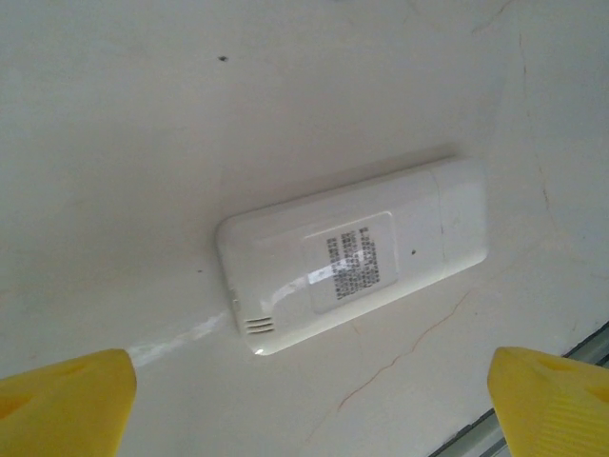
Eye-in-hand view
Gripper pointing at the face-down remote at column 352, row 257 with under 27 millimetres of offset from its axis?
yes
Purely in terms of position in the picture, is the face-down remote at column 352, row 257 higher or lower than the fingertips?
In the picture, the face-down remote at column 352, row 257 appears higher than the fingertips.
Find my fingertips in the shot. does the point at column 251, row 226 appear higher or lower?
In the shot, the point at column 251, row 226 appears higher than the fingertips.
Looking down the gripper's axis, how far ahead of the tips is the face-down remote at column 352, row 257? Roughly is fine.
Around 0.06 metres forward.
